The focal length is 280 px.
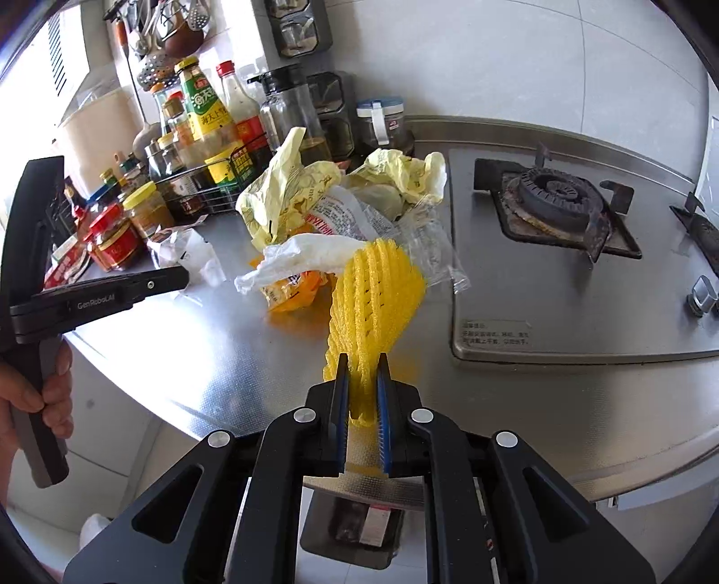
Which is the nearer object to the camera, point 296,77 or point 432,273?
point 432,273

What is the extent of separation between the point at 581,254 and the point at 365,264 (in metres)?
0.228

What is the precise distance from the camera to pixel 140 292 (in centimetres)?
13.7

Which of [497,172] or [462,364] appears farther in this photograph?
[497,172]

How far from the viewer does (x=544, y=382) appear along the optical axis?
15.0cm

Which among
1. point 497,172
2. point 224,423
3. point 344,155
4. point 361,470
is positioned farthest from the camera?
point 344,155

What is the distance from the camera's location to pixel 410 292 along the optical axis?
14.2 centimetres

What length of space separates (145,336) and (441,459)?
1.072 feet

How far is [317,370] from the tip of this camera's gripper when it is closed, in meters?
0.072

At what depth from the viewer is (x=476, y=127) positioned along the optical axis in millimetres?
438

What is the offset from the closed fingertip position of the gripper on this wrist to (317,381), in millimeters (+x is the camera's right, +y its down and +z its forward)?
(-30, 24, 56)

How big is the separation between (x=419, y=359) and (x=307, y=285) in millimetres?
103

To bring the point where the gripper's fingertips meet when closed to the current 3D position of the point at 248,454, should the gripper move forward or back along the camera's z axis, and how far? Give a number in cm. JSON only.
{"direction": "back", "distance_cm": 6.5}

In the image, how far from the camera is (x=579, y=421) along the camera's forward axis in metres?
0.124

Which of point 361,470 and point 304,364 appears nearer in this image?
point 361,470

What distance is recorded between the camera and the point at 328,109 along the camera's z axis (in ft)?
1.365

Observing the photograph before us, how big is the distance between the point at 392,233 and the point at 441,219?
6.6cm

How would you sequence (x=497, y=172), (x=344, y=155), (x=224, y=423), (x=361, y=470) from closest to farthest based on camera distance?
(x=361, y=470)
(x=224, y=423)
(x=497, y=172)
(x=344, y=155)

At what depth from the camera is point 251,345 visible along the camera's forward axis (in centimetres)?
21.7

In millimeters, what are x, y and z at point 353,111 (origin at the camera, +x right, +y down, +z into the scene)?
(-9, -343, 434)

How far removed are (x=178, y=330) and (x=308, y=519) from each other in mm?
487

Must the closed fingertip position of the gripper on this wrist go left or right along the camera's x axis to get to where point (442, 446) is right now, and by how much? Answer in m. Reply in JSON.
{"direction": "right", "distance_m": 0.021}

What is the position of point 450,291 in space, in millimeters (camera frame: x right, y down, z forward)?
(76, -3, 219)

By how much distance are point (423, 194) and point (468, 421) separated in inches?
9.06

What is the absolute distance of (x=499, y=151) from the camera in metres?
0.424

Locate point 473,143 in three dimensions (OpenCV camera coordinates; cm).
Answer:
(23.1, -30.4, 46.2)

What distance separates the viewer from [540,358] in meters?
0.156
